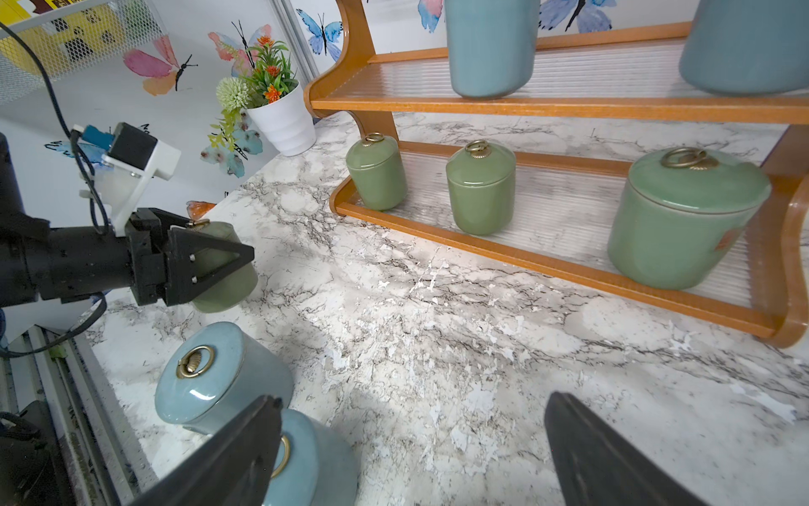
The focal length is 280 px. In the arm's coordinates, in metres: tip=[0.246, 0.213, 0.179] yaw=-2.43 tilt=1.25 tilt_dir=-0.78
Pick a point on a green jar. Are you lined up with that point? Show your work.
Green jar: at (692, 197)
Spot straight below the gripper: (466, 489)
Offset right in the image ~ 0.184 m
Offset up in the image ~ 0.133 m
Image right, in the arm's axes = (cos(yaw), sin(yaw)) = (cos(-2.43), sin(-2.43)) = (-0.757, -0.653)
Image up, in the arm's axes = (-sin(yaw), cos(yaw)) = (0.653, -0.757)
Move = offset right * image right + offset up * image up = 0.184 * (-0.757, -0.653) + 0.133 * (0.653, -0.757) = (-0.052, -0.221) m
Goal = tip + move = (0.246, 0.213) + (-0.052, -0.221) = (0.194, -0.008) m
Distance to move = sqrt((-0.052)**2 + (-0.221)**2) = 0.227 m
Lined up (within 0.02 m)? 0.227 >= 0.02, so no
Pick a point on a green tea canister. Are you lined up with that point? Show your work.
Green tea canister: at (372, 159)
Spot straight below the gripper: (466, 489)
Offset right in the image ~ -0.068 m
Offset up in the image ~ 0.303 m
Image right, in the arm's axes = (cos(yaw), sin(yaw)) = (cos(-2.43), sin(-2.43)) = (-0.757, -0.653)
Image up, in the arm's axes = (-sin(yaw), cos(yaw)) = (0.653, -0.757)
Move = offset right * image right + offset up * image up = -0.068 * (-0.757, -0.653) + 0.303 * (0.653, -0.757) = (0.249, -0.185) m
Goal = tip + move = (0.246, 0.213) + (0.249, -0.185) = (0.495, 0.028) m
Distance to move = sqrt(0.249**2 + (-0.185)**2) = 0.310 m
Lined up (within 0.02 m)? 0.310 >= 0.02, so no
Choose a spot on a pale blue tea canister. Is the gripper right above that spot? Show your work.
Pale blue tea canister: at (220, 370)
Spot straight below the gripper: (466, 489)
Offset right in the image ~ -0.179 m
Offset up in the image ~ 0.065 m
Image right, in the arm's axes = (cos(yaw), sin(yaw)) = (cos(-2.43), sin(-2.43)) = (-0.757, -0.653)
Image up, in the arm's axes = (-sin(yaw), cos(yaw)) = (0.653, -0.757)
Move = offset right * image right + offset up * image up = -0.179 * (-0.757, -0.653) + 0.065 * (0.653, -0.757) = (0.178, 0.068) m
Goal = tip + move = (0.246, 0.213) + (0.178, 0.068) = (0.424, 0.281) m
Distance to move = sqrt(0.178**2 + 0.068**2) = 0.191 m
Lined up (within 0.02 m)? 0.191 >= 0.02, so no
